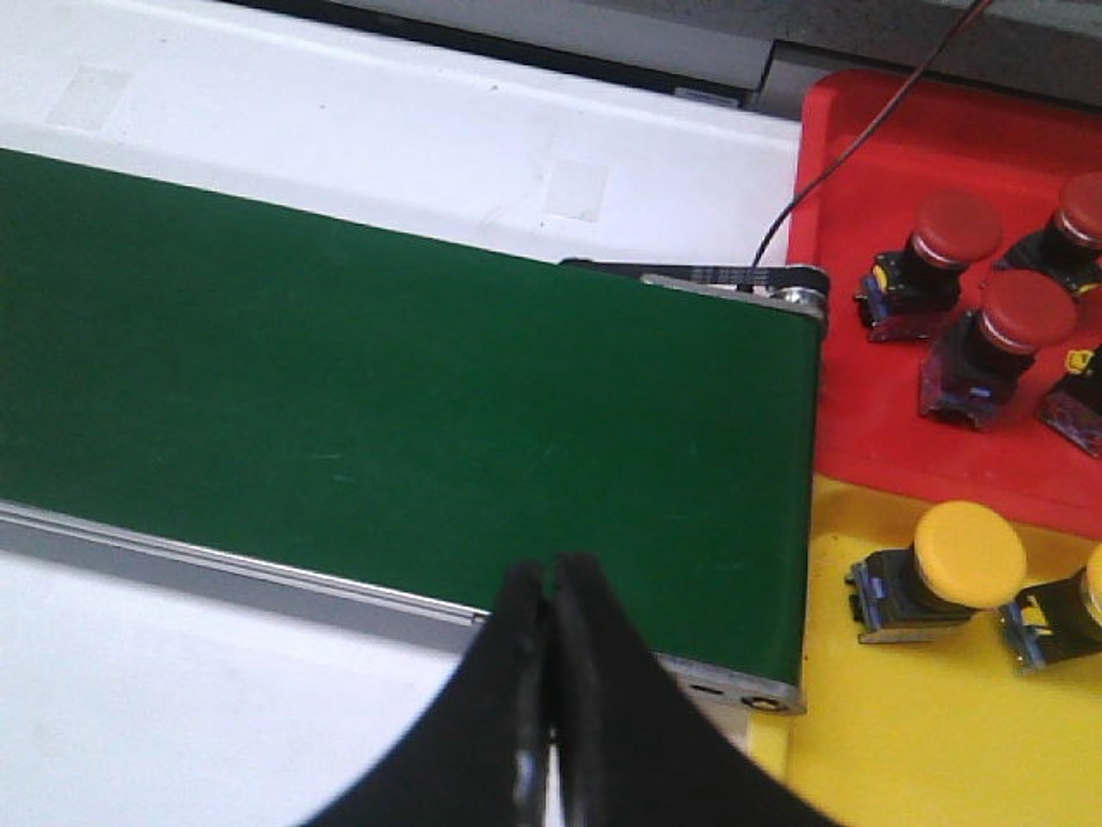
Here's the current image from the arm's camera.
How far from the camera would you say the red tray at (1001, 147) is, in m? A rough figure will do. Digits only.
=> 0.47
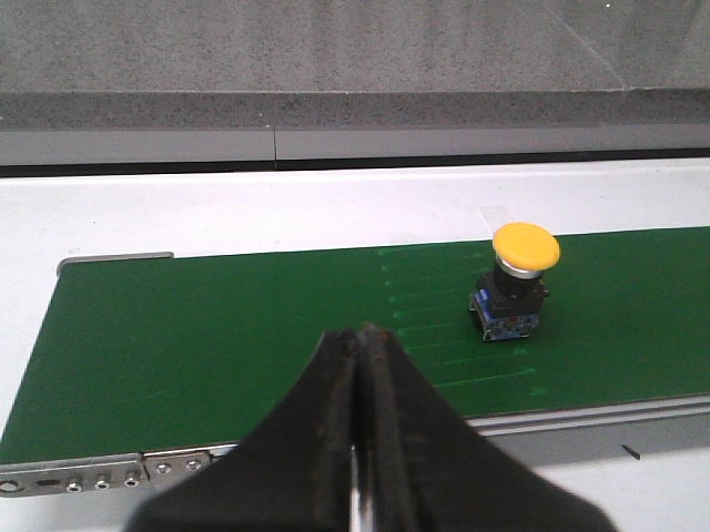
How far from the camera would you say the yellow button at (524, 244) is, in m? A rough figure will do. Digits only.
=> 0.32
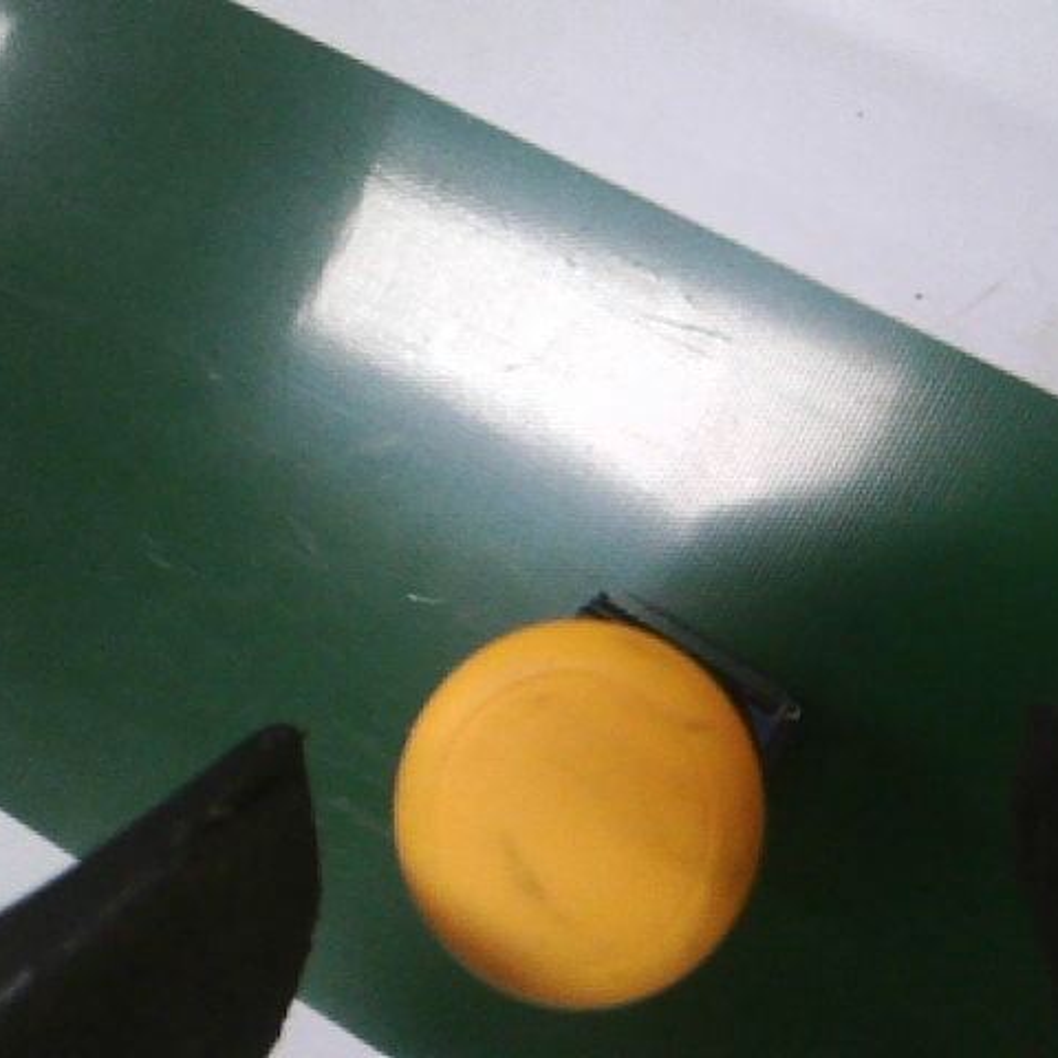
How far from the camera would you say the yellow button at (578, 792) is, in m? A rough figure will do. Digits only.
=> 0.11
